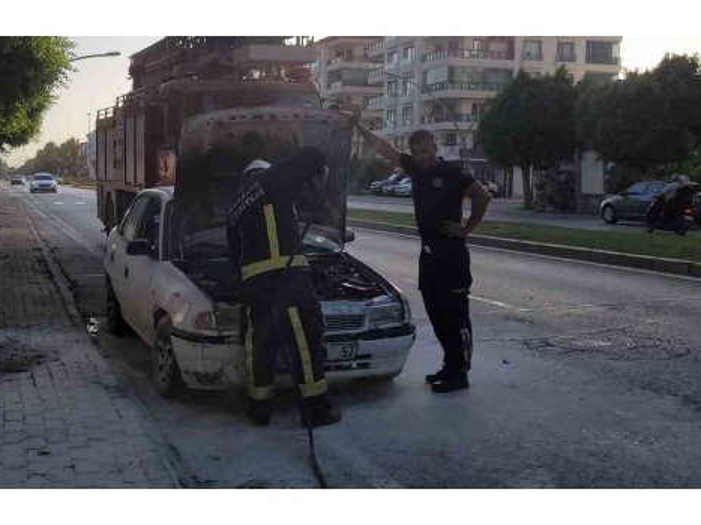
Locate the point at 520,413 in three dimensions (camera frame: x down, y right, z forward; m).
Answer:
(0.93, 1.04, 5.47)

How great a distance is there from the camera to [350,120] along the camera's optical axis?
657 centimetres

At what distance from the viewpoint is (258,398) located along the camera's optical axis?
5154mm

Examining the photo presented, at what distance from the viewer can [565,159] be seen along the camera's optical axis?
3775cm

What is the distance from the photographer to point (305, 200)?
7393 millimetres

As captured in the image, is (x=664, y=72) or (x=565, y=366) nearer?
(x=565, y=366)

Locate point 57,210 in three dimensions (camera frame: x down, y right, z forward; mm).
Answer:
(-1958, -11056, 32718)

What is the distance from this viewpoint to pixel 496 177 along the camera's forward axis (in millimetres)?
64686

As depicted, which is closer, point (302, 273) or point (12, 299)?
point (302, 273)

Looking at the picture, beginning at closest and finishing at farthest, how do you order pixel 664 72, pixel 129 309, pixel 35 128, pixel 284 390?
pixel 284 390 < pixel 129 309 < pixel 35 128 < pixel 664 72

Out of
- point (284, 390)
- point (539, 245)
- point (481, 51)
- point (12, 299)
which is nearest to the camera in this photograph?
point (284, 390)

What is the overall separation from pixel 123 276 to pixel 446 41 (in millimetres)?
66931

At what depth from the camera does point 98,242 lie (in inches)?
726

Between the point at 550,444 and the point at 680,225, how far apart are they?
16516mm

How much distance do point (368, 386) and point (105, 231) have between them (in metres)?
13.6

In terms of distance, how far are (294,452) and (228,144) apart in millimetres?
2957

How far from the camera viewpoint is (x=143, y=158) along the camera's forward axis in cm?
1314

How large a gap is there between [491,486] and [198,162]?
3.56 m

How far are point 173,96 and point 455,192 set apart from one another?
24.9ft

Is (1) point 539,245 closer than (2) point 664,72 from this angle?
Yes

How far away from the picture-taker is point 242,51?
12.6 m

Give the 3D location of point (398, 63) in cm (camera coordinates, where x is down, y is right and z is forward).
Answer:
(-1741, 418, 7741)

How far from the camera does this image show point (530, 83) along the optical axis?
38.0 m
